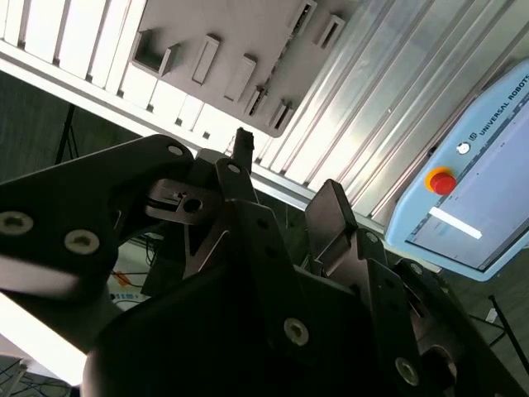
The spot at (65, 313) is 38.4 cm above the table.
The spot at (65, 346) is 38.9 cm above the table.
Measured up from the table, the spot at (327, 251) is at 32.5 cm.
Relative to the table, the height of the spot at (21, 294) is 38.3 cm.
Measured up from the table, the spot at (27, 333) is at 38.6 cm.
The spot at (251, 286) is 37.4 cm above the table.
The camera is 42.6 cm above the table.
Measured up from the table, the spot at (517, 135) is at 3.0 cm.
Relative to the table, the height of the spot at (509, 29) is 0.0 cm.
